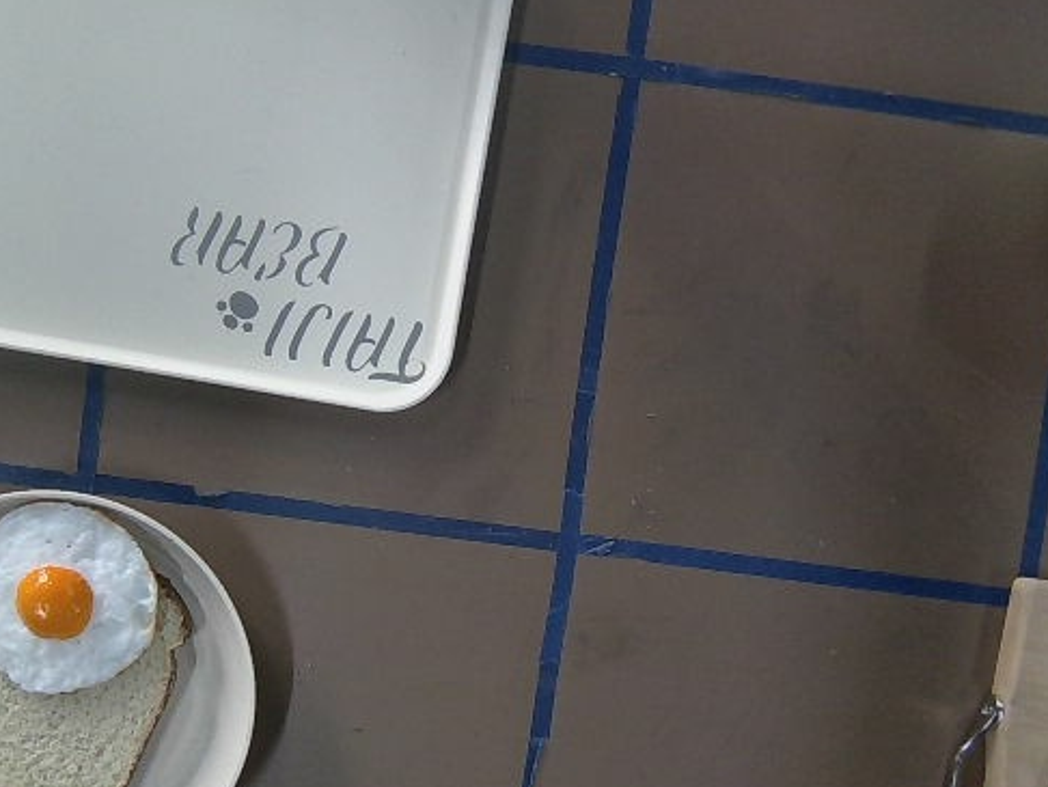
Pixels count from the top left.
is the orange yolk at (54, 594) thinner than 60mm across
yes
